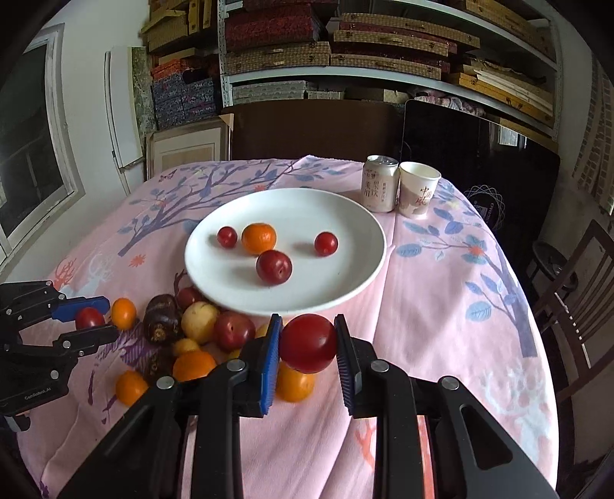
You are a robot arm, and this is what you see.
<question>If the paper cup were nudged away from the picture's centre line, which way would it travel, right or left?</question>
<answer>Right</answer>
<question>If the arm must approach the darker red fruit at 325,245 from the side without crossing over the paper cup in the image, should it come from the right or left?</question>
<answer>Left</answer>
